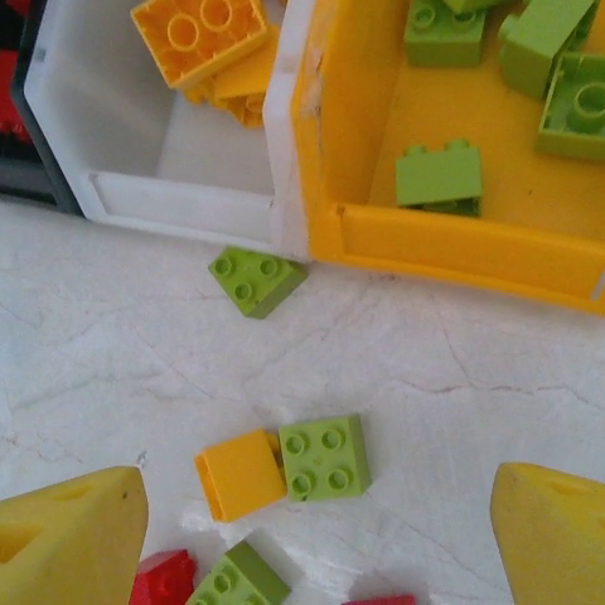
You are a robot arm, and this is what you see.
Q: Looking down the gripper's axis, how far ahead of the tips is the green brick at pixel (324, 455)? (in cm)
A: 8.8cm
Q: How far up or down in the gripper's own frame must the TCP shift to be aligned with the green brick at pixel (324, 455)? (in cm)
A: 7.4cm down
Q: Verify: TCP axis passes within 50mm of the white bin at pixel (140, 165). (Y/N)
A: N
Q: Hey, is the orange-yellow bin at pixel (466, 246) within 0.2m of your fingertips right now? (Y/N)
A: Y
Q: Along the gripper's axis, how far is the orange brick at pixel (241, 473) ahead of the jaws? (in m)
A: 0.091m
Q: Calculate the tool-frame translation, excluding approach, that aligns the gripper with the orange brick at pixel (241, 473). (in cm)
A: 3.1cm to the left, 8.7cm down
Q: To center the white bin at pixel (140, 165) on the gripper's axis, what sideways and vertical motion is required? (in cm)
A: 9.0cm to the left, 2.4cm up
